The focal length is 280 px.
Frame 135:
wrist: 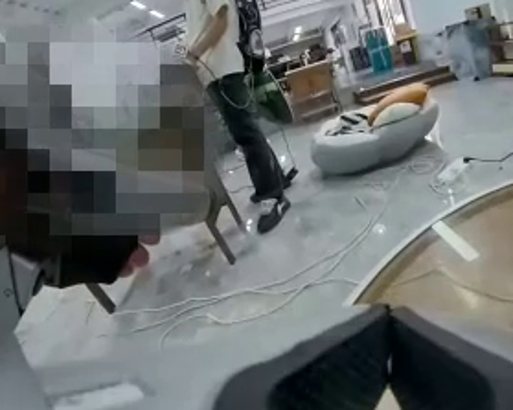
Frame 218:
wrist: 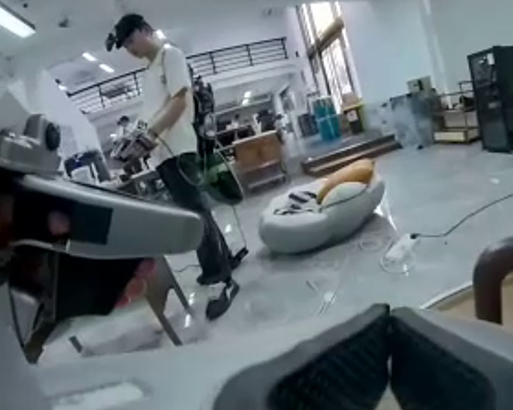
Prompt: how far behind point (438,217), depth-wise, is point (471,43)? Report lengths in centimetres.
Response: 94 centimeters.

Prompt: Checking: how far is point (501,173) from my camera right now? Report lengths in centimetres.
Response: 156 centimeters.

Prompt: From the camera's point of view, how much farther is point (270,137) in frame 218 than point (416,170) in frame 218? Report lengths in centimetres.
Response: 148 centimeters.

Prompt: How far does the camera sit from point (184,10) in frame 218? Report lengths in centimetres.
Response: 379 centimeters.

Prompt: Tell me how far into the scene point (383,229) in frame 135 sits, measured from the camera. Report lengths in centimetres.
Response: 105 centimeters.

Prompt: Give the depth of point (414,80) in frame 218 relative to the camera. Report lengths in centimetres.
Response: 351 centimeters.

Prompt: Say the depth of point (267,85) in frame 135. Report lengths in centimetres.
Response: 175 centimeters.

